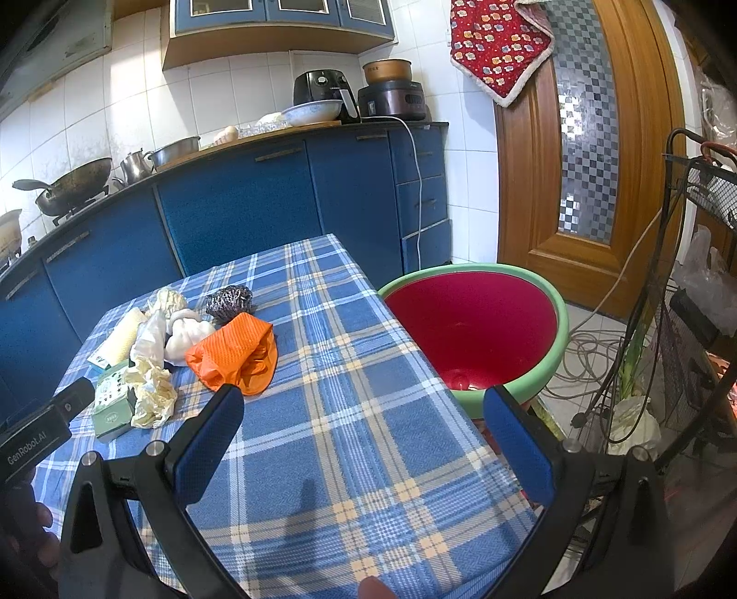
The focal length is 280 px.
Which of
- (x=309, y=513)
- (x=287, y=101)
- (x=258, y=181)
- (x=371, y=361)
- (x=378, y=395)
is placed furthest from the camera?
(x=287, y=101)

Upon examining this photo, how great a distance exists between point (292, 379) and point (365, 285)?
159 millimetres

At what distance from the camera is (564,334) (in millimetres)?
239

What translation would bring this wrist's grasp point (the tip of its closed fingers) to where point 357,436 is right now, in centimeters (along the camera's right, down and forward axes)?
(-0.7, 5.2, 4.6)

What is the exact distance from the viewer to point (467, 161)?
3.870 ft

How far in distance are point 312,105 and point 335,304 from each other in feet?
2.512

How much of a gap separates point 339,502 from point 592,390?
977 mm

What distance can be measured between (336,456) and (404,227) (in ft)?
3.745

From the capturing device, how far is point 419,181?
1172 millimetres

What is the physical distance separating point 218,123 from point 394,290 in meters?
1.173

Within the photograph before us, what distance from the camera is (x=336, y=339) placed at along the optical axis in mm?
266

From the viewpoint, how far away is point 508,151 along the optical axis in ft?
3.113

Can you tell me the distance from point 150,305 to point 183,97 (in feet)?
3.640

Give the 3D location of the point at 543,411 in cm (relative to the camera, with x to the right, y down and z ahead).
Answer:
(33.2, 19.9, 42.3)

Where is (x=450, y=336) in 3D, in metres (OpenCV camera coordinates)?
(0.145, 0.054, 0.466)

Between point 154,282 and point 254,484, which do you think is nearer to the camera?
point 254,484

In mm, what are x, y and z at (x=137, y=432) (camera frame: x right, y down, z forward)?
(-217, 123, 184)

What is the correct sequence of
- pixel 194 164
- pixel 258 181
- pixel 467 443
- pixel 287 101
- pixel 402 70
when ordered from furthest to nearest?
pixel 287 101 → pixel 402 70 → pixel 258 181 → pixel 194 164 → pixel 467 443

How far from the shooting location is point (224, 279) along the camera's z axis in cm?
44.7

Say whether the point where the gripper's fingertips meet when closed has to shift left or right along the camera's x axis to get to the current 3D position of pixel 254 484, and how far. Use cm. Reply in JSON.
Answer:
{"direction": "left", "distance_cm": 7.5}

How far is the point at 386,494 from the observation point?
5.43 inches

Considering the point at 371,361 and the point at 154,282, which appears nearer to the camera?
the point at 371,361

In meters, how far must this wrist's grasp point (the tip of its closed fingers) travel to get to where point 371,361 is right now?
0.106

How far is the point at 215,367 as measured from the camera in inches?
8.21

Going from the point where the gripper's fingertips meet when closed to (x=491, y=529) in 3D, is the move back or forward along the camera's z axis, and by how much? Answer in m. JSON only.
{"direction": "back", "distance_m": 0.025}

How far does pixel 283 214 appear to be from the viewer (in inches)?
31.80

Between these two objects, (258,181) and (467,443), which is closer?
(467,443)
